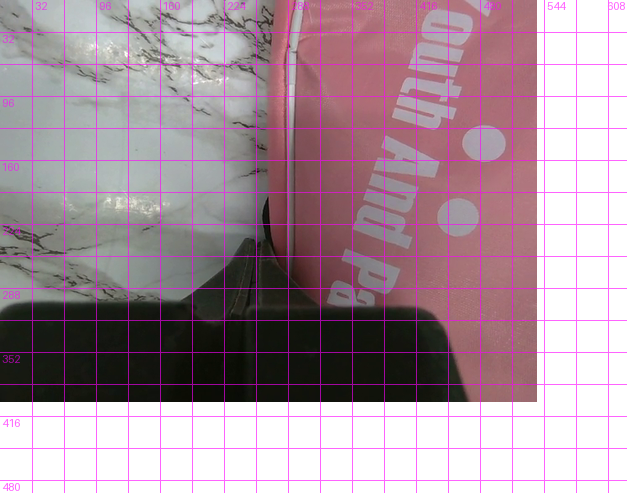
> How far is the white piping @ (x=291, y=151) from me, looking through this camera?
Approx. 13.1 cm.
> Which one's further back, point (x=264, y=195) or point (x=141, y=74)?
Point (x=264, y=195).
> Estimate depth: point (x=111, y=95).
Approx. 12.8 cm.
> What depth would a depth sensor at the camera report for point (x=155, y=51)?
Approx. 12.6 cm.
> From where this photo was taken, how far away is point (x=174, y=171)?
Approx. 13.9 cm.
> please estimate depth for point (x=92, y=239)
Approx. 14.0 cm.
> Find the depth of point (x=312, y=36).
Approx. 12.7 cm.
